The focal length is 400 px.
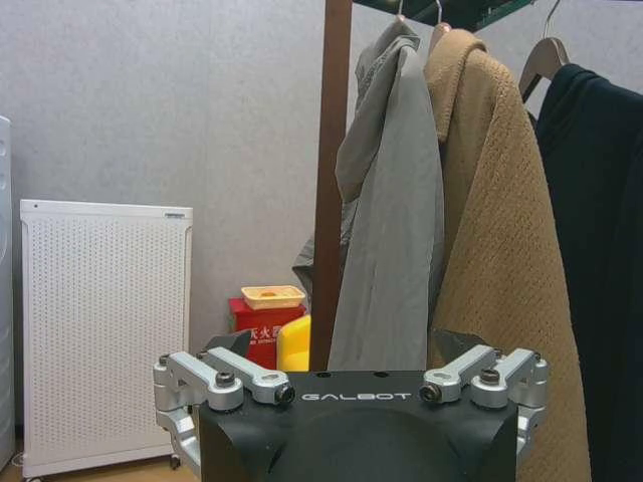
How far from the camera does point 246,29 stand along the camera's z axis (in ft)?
6.233

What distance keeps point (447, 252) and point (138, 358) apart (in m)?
1.481

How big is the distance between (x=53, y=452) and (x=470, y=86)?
183.9 cm

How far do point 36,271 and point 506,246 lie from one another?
1.556 m

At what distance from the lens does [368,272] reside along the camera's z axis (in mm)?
406

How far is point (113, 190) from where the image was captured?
5.781ft

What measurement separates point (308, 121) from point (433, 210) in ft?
6.040

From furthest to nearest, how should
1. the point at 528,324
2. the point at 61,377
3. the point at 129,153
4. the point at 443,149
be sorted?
1. the point at 129,153
2. the point at 61,377
3. the point at 443,149
4. the point at 528,324

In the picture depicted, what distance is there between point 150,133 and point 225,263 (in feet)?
2.305

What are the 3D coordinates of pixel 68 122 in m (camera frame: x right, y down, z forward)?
(-1.082, -0.533, 1.667)

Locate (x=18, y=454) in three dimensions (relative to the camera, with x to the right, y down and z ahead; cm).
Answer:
(-126.3, 86.2, 163.1)

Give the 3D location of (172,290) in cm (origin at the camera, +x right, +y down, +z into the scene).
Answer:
(-59.3, 17.3, 155.3)

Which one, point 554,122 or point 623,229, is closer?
point 623,229

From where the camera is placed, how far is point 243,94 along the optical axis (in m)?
1.934

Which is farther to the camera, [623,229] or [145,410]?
[145,410]

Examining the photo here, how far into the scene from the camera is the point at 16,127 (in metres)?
1.600

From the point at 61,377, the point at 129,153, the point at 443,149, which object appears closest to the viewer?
the point at 443,149

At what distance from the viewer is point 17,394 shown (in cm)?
163.8

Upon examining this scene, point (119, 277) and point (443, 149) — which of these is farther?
point (119, 277)

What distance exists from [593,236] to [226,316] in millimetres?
1802

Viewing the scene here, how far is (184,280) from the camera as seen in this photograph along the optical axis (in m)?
1.567

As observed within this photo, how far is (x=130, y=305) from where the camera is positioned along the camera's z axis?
4.940 ft

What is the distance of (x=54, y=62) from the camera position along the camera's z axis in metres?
1.621
